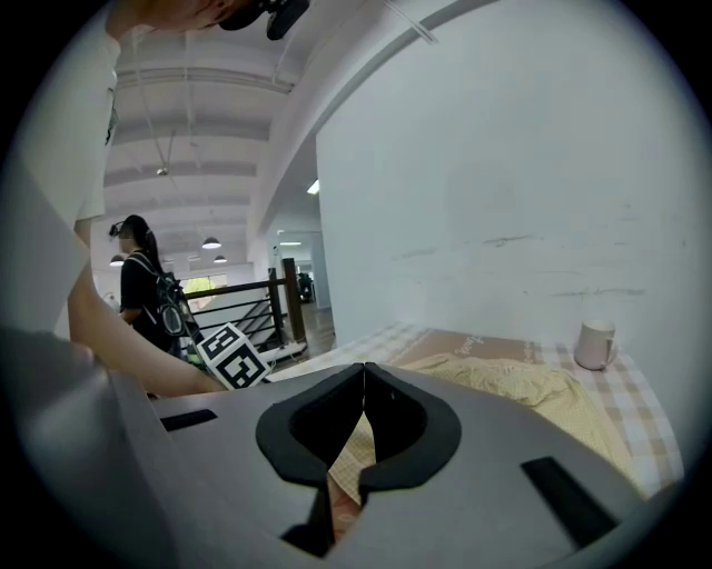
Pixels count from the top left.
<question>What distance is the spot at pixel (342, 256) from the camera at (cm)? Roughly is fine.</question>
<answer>Maybe 97 centimeters.</answer>
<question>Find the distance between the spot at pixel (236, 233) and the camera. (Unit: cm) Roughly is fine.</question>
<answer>Maybe 415 centimeters.</answer>
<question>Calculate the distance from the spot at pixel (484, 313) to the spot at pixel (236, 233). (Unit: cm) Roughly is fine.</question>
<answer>Estimated: 573 centimeters.</answer>
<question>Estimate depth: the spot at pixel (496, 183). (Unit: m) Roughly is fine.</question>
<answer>Estimated at 0.36 meters.</answer>
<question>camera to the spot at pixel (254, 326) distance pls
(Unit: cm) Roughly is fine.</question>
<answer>Roughly 256 centimeters.</answer>
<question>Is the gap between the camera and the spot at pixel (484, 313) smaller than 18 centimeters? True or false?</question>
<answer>false</answer>
